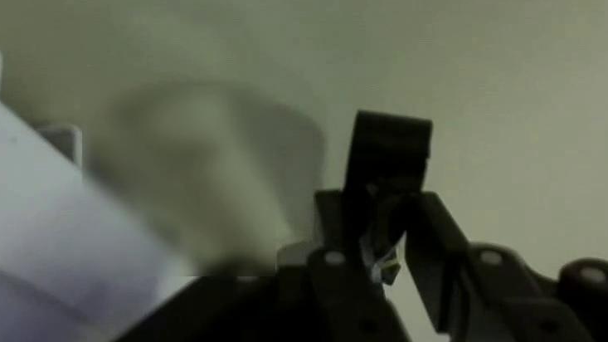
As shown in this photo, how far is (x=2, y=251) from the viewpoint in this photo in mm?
106

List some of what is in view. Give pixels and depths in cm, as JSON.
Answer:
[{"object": "dark block", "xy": [390, 143], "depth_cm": 15.6}]

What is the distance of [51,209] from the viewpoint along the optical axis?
124 mm

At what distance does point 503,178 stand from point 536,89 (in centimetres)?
5.2

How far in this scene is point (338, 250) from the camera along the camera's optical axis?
13.2cm

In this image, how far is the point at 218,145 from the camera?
0.642ft

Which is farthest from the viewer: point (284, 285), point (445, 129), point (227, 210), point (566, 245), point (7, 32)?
point (566, 245)

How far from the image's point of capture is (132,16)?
14.7 cm

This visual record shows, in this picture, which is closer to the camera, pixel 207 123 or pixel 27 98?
pixel 27 98

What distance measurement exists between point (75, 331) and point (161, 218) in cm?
10.9

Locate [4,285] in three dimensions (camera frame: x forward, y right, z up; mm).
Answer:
(105, -53, -20)

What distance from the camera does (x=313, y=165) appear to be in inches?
8.38

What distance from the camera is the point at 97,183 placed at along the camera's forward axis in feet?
0.669

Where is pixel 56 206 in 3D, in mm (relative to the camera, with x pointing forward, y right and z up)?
(127, -53, -8)

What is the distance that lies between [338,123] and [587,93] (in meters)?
0.079

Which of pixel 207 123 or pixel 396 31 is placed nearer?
pixel 396 31

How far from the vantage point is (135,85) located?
0.168 m
